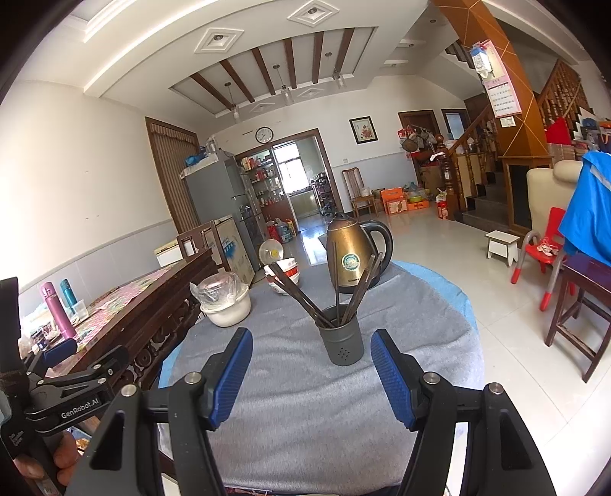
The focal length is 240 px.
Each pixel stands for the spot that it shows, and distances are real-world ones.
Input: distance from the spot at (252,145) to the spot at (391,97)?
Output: 11 ft
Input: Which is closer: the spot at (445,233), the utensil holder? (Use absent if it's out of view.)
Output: the utensil holder
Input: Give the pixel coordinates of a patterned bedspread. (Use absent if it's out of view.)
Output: absent
